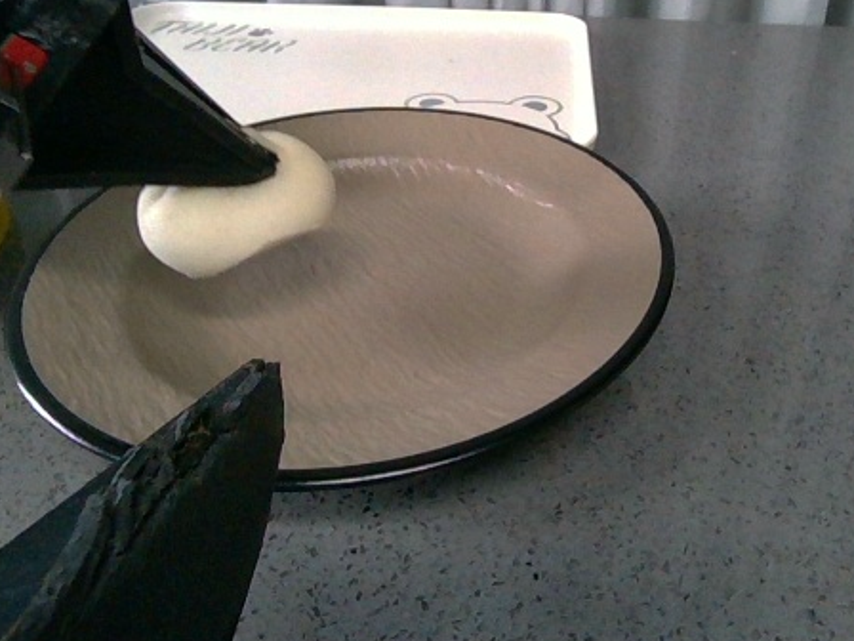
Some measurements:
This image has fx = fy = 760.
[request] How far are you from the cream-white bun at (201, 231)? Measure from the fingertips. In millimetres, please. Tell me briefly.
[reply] The gap is 184 millimetres.
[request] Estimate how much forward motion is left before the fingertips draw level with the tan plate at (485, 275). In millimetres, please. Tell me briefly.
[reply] The tan plate at (485, 275): 174 millimetres.
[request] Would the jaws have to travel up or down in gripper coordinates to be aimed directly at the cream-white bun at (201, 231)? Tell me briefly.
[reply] You'd move down.
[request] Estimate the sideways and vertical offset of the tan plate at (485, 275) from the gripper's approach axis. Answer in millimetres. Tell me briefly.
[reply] You'd move 20 millimetres to the left and 103 millimetres down.
